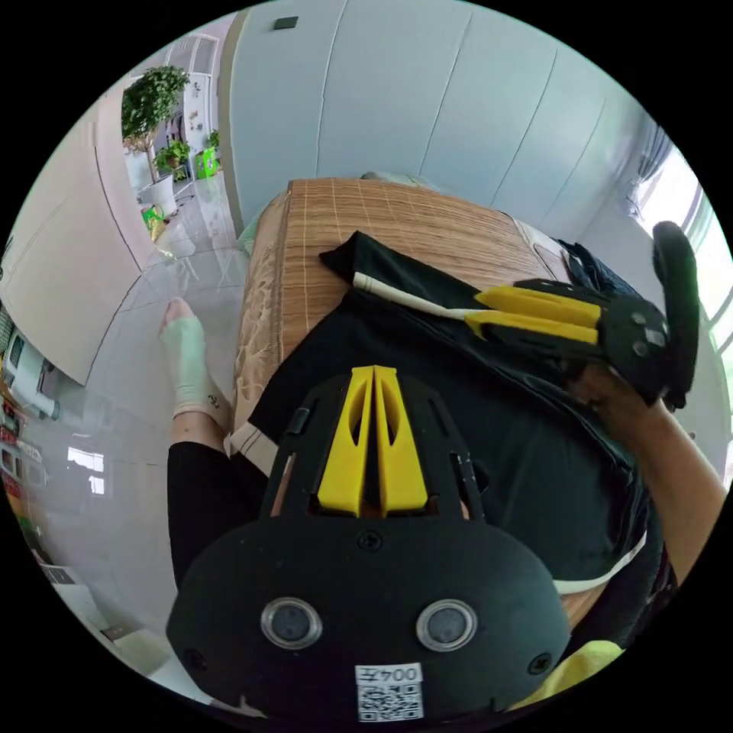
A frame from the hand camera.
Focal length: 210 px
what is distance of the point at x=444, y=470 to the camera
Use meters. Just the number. 0.068
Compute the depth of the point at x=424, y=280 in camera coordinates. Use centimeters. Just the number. 35.6
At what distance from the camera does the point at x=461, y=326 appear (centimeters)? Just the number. 32.3
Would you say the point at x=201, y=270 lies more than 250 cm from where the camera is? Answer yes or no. No
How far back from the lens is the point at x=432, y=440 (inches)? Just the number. 3.1
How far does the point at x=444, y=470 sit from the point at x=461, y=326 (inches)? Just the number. 11.9
